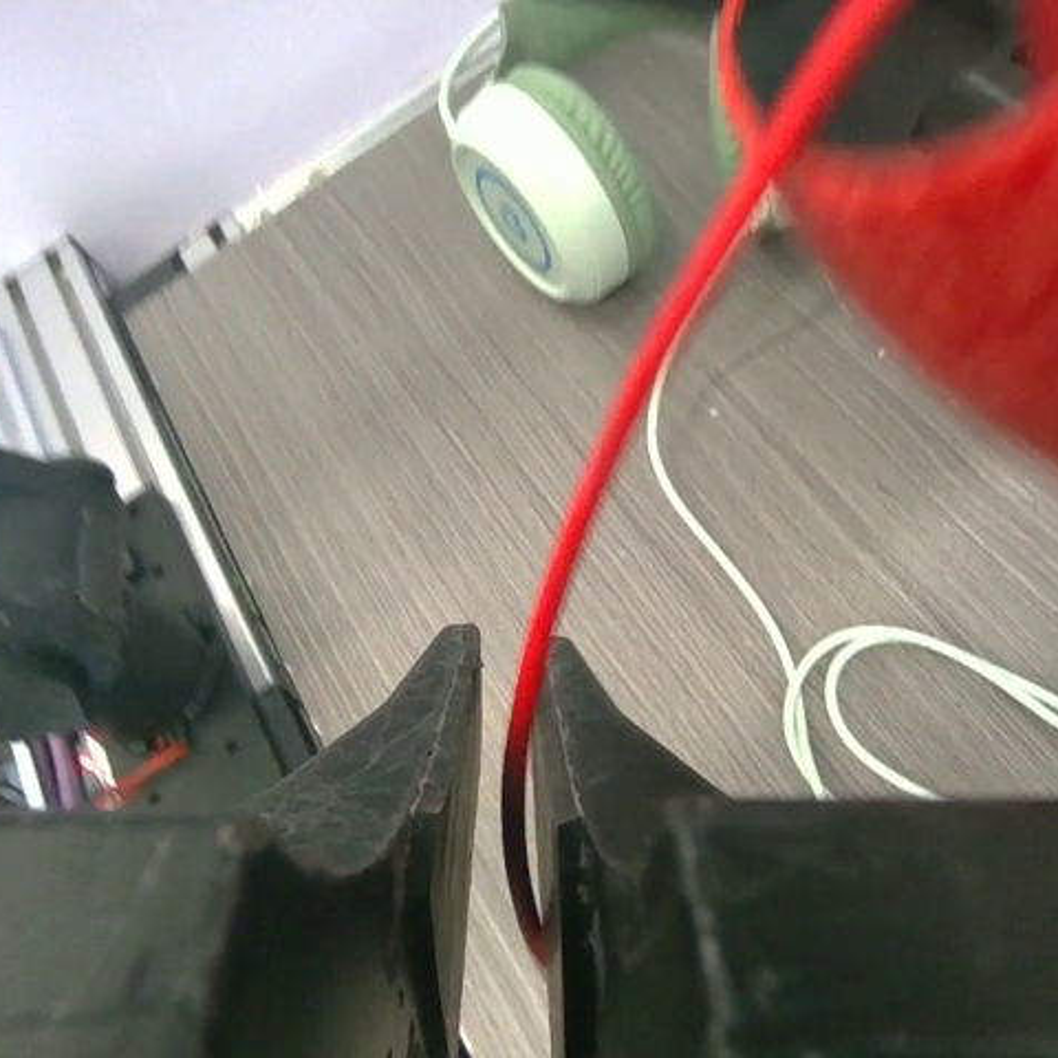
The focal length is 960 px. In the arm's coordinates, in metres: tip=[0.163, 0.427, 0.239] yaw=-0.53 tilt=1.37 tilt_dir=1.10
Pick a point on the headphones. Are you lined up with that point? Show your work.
Headphones: pixel (547, 170)
Spot straight below the gripper: (683, 870)
Offset right in the picture: about -0.021 m
Offset up in the picture: about 0.250 m
Picture right, in the arm's axes = (cos(yaw), sin(yaw)) = (cos(-0.53), sin(-0.53)) = (0.863, -0.506)
Picture up, in the arm's axes = (-sin(yaw), cos(yaw)) = (0.506, 0.863)
Move = offset right * picture right + offset up * picture up = -0.021 * (0.863, -0.506) + 0.250 * (0.506, 0.863) = (0.108, 0.226) m
New position = tip + move = (0.163, 0.427) + (0.108, 0.226) = (0.271, 0.653) m
Distance to move = sqrt(0.108^2 + 0.226^2) = 0.250 m
Lined up (within 0.02 m)? 0.250 >= 0.02, so no
